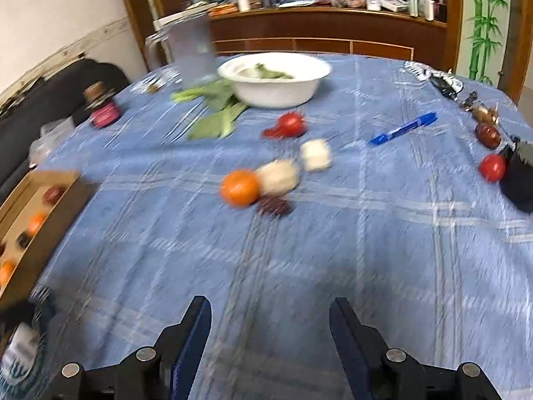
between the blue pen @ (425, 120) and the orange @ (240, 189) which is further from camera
The blue pen
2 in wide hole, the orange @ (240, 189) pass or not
Yes
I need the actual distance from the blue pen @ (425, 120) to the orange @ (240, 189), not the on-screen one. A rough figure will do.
~26 cm
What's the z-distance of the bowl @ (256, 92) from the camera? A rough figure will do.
~31 cm
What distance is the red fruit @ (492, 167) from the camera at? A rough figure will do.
~20 cm
